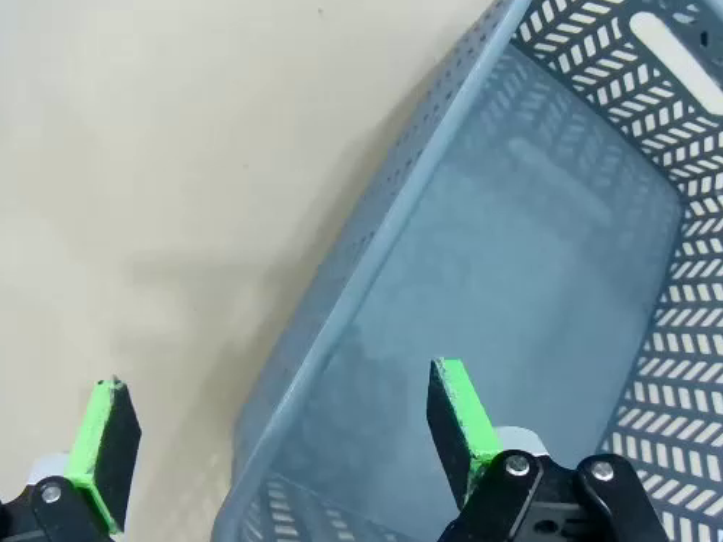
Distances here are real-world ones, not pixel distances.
Q: Measure how far pixel 379,476 and pixel 263,299 are from each other.
A: Approx. 104 mm
Q: Measure how far pixel 48,114 and pixel 375,499 are from each other.
A: Approx. 250 mm
Q: Measure how far pixel 140,464 and pixel 226,48 are from each other.
A: Approx. 208 mm
Q: How far away does pixel 48,114 sit from the point where this was shot?
A: Approx. 219 mm
Q: What's the camera's distance to pixel 263,299?
A: Approx. 245 mm
Q: distance camera pixel 375,499
A: Approx. 248 mm
